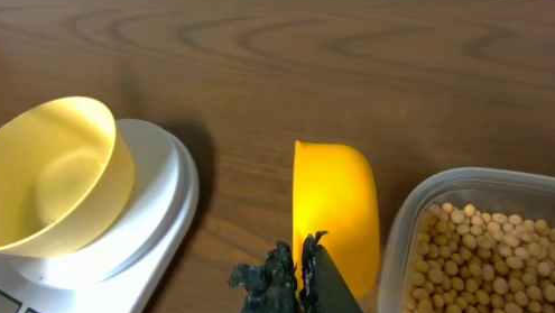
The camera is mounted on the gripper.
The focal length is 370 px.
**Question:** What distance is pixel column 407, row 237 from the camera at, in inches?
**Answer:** around 7.1in

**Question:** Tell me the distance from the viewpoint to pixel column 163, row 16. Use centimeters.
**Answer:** around 48.1cm

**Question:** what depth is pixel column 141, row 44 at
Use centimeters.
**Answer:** around 45.4cm

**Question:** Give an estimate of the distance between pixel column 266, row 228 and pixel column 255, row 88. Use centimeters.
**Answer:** around 15.4cm

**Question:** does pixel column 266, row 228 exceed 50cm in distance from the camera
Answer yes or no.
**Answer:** no

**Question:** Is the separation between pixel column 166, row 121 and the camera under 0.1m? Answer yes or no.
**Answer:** no

